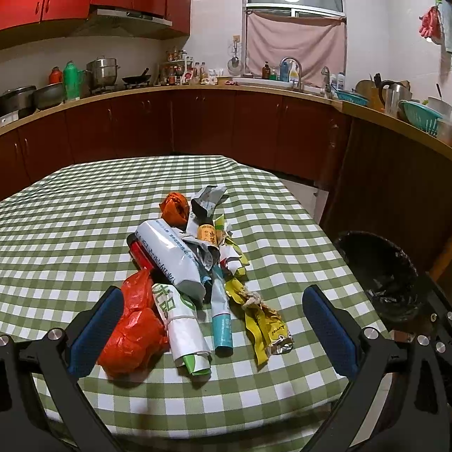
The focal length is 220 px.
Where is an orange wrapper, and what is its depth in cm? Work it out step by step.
Location: (175, 207)
Opposite edges: (160, 209), (189, 209)
Apparent size = 189 - 160 = 29 px
Real size ≈ 3.9 cm
Distance from the camera = focal length × real size / apparent size = 220 × 3.9 / 29 = 29.6 cm
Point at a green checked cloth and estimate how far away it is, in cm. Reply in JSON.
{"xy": [38, 258], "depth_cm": 23.6}
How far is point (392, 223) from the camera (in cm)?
56.1
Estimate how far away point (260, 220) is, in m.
0.30
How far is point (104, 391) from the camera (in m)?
0.12
